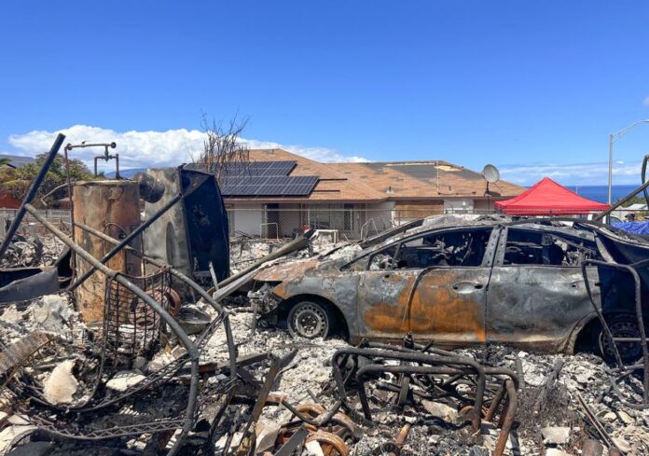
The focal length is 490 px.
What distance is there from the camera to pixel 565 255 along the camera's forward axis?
632 cm

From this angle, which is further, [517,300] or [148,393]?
[517,300]

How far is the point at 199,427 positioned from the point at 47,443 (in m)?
1.07

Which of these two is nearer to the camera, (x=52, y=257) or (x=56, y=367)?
(x=56, y=367)

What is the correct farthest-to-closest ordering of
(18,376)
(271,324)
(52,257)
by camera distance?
(52,257) > (271,324) > (18,376)

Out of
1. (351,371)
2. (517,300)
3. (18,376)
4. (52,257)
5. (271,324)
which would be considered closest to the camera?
(18,376)

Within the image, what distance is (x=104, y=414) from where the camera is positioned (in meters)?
3.64

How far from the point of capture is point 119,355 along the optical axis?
4246 mm

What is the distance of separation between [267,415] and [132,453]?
1.22 metres

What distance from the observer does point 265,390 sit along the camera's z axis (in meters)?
3.72

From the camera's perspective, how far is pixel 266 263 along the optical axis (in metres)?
9.00

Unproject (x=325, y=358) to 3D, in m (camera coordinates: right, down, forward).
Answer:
(0.02, 1.50, 5.69)

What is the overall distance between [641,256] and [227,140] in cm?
2199

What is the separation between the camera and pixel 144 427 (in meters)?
3.18

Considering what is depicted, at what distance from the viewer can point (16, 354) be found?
3635 mm

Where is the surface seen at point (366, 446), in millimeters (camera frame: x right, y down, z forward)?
(326, 1676, 3793)

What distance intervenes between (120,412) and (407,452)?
221 centimetres

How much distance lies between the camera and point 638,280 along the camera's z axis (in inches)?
178

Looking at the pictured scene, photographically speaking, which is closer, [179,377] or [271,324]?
[179,377]

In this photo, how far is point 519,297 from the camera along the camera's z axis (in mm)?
5578

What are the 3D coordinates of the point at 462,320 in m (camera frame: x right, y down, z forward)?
(1.58, 1.06, 5.66)

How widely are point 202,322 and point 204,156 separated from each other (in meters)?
19.6

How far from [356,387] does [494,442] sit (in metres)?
1.25
